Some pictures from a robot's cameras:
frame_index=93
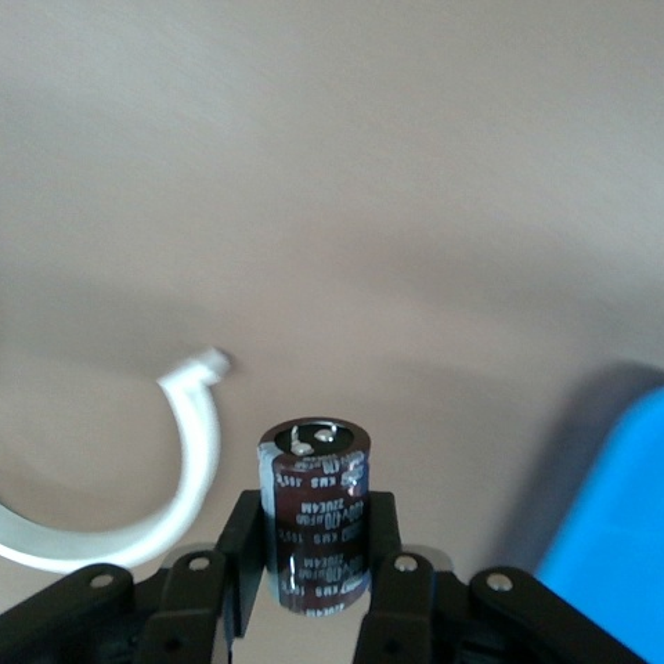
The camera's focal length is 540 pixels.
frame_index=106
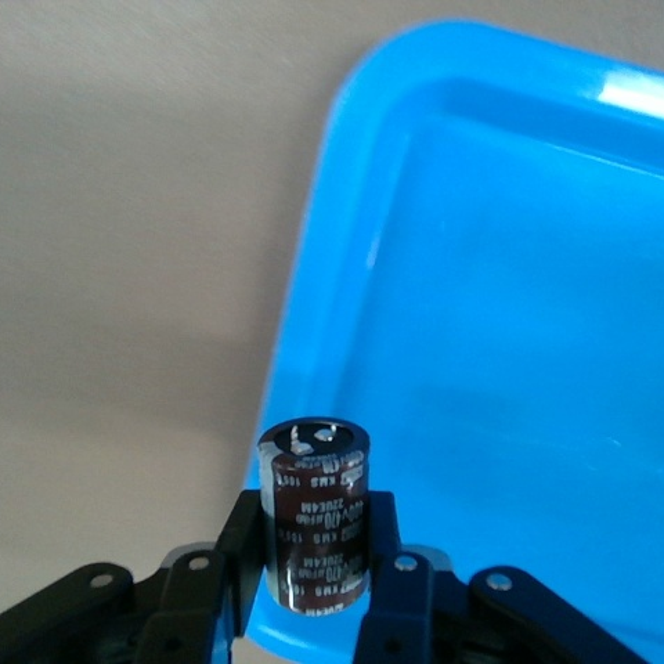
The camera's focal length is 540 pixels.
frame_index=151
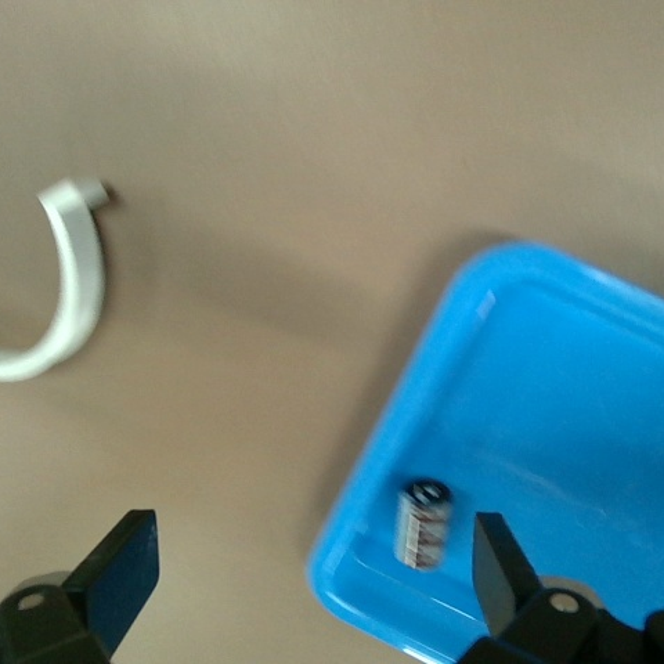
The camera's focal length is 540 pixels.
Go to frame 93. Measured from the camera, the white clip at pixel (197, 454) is 11.3 inches away.
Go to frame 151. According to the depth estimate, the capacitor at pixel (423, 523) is 12.0 inches from the camera.
